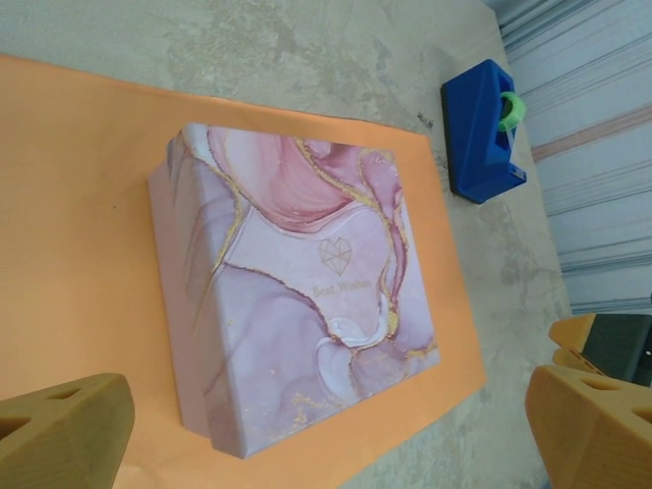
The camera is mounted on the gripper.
Before approaching the orange paper at (85, 137), how far must I move horizontally and vertically to be lined up (cm)? Reply in plain English.
Shift it 13 cm left and 3 cm up.

How much more forward travel do the fingers need to be level with the gift box at (292, 282) (cm)? Reply in plain English.
10 cm forward.

Is the gift box at (292, 282) sitting left or right of the fingertips? Reply in plain English.
From what I can see, left.

What advance is still needed to bring the fingertips level with the orange paper at (85, 137) (cm)? Reply in plain English.
Around 15 cm forward.

